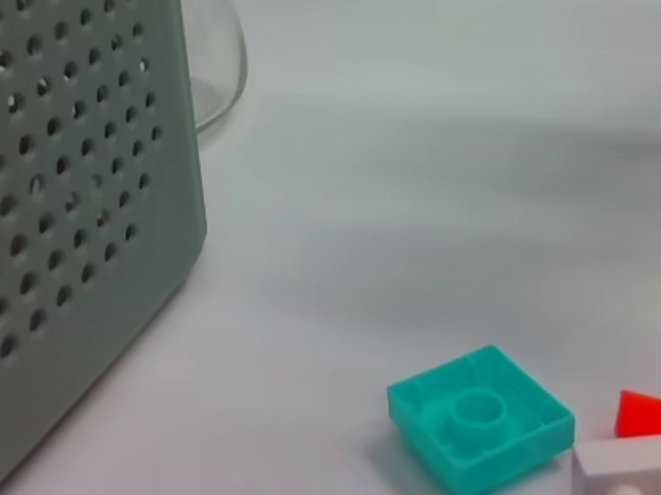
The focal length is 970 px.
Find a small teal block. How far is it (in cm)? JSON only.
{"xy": [480, 422], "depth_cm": 22.8}
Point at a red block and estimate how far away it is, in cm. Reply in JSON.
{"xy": [645, 416], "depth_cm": 21.9}
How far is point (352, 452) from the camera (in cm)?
23.7
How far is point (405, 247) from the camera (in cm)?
32.0
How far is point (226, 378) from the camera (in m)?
0.267
